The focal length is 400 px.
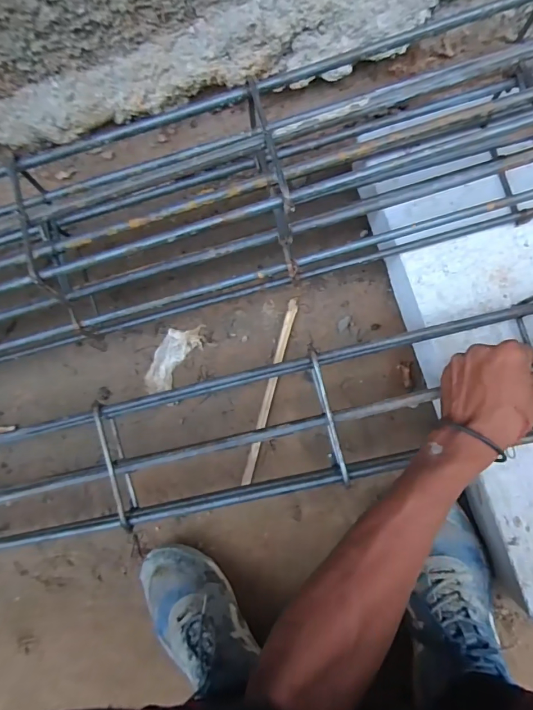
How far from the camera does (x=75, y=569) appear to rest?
556 millimetres

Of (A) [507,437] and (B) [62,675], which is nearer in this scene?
(A) [507,437]

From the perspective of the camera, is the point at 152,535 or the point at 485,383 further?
the point at 152,535

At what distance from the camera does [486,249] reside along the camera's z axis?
473 mm

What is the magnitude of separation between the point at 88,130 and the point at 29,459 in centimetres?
44.7

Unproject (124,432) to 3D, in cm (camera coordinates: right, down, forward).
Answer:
(-20.4, 11.2, 56.4)

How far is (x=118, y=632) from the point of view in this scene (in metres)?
0.515

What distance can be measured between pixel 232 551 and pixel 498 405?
0.389 meters

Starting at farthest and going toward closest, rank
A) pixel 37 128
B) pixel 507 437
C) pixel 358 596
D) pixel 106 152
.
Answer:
1. pixel 106 152
2. pixel 37 128
3. pixel 507 437
4. pixel 358 596

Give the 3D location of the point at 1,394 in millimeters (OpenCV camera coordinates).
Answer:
(-393, 59, 583)

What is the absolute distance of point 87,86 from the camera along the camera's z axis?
424mm

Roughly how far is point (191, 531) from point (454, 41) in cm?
67.7

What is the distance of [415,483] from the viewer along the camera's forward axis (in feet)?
1.036

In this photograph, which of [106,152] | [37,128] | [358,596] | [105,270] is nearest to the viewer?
[358,596]

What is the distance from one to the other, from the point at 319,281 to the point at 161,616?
18.97 inches

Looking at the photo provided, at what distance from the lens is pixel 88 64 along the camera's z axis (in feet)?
1.357

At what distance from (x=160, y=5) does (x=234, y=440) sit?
41.7 cm

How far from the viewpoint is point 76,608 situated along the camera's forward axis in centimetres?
54.2

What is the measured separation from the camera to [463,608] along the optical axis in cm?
42.6

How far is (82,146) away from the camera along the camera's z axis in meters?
0.389

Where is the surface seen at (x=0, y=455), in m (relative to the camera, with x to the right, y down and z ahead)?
(-0.386, 0.146, 0.566)

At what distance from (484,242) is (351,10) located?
27.5 centimetres
